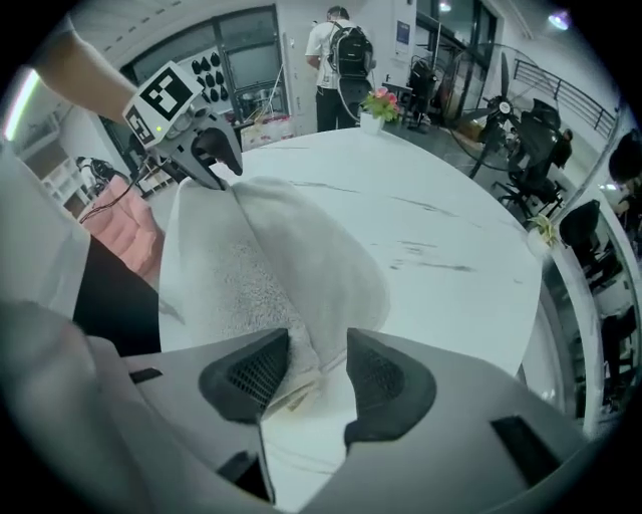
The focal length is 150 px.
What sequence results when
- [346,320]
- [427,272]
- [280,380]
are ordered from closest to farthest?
[280,380] < [346,320] < [427,272]

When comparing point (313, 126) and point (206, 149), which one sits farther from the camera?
point (313, 126)

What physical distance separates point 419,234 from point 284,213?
0.190 metres

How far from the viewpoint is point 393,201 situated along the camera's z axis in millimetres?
222

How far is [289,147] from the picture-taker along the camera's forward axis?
0.355 m

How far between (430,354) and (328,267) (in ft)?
0.385

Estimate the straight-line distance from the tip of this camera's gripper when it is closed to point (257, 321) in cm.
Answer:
4.7

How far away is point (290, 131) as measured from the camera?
1935 millimetres

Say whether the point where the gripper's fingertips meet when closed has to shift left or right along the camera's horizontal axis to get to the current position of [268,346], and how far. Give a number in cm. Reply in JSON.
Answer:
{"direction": "left", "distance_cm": 2.5}

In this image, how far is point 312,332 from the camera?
12.5 cm

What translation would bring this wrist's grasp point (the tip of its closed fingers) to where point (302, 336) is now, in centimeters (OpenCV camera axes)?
(-0.7, 1.4, 0.8)

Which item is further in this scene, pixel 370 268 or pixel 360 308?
pixel 370 268

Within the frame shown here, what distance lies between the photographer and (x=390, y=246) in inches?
6.87

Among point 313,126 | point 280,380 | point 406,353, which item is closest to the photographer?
point 406,353

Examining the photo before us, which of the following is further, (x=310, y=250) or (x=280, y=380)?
(x=310, y=250)

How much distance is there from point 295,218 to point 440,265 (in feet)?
0.648

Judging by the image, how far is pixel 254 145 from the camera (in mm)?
2006

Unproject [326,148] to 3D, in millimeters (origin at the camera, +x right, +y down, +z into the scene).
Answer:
(16, -273, 341)

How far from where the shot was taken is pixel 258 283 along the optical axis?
132 mm

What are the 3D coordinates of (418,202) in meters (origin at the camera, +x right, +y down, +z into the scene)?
(0.166, -0.089, 0.222)

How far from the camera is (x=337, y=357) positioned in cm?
11.2

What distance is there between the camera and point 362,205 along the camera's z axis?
0.708 feet

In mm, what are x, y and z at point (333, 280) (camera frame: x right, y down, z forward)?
(14, 26, 151)

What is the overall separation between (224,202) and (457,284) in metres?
0.327

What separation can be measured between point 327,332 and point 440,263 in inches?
6.25

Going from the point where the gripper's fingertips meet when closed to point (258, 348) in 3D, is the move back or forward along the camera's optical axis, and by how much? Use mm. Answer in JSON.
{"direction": "back", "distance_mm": 32}

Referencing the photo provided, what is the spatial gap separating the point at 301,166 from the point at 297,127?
2427 millimetres
